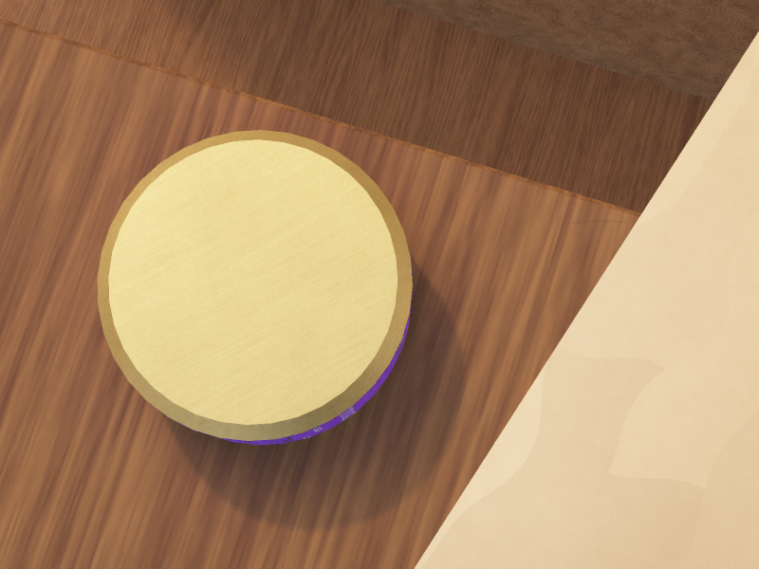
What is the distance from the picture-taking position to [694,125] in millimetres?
1139

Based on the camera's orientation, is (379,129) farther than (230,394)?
Yes

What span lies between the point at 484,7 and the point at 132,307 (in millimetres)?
846

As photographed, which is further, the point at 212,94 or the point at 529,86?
the point at 529,86

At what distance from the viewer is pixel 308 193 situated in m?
0.317

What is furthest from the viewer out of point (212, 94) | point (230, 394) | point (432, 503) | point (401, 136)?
point (401, 136)

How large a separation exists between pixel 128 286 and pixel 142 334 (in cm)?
1.3

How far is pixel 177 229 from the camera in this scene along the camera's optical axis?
315 millimetres

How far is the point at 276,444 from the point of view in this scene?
34.0cm

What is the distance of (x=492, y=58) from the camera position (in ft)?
3.785

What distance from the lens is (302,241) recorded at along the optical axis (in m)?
0.314

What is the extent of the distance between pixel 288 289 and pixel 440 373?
0.188ft

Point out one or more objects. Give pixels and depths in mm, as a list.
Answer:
- can (256, 287): 312 mm

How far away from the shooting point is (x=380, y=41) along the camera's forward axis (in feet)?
3.800

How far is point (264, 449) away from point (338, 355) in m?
0.048

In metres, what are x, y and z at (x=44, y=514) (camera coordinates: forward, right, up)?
(0.337, -0.096, -0.066)

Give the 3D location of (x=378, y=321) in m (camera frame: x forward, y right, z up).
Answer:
(0.310, 0.000, -0.010)

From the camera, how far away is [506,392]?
1.121 ft
